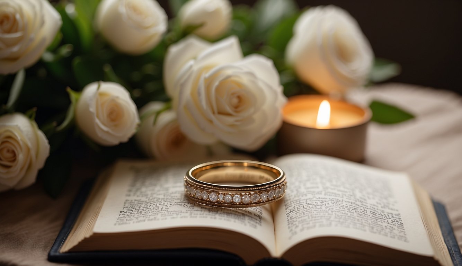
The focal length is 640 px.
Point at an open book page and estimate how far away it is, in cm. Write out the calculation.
Location: (171, 205)
Edge pixels: (108, 192), (273, 226)
Span in pixels = sqrt((273 - 108)^2 + (226 - 192)^2) = 168 px
Physical span ≈ 4.7 cm
Distance from the camera = focal length * physical span / span in pixels = 640 * 4.7 / 168 = 17.9 cm
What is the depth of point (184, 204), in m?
0.181
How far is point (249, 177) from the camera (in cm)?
20.6
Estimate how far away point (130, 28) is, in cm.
20.7
